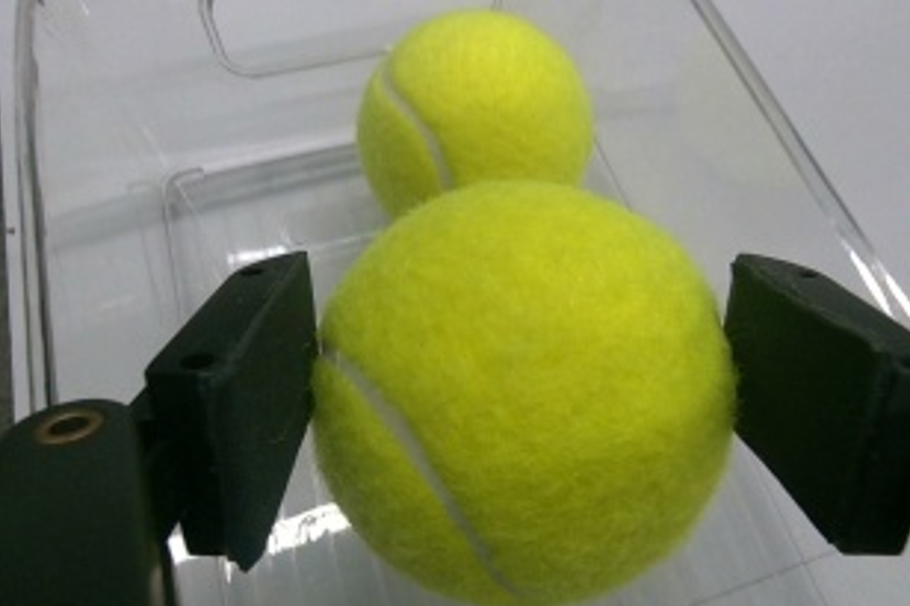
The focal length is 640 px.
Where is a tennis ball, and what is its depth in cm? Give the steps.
Position in the image: (477, 110)
Edges: (357, 126), (581, 85)
Size in pixels = √((581 − 357)² + (126 − 85)²) = 228 px
True size ≈ 6.0 cm
Depth = focal length × true size / size in pixels = 640 × 6.0 / 228 = 16.8 cm
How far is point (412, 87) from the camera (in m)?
0.16
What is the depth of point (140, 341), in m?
0.20
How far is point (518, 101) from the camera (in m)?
0.16
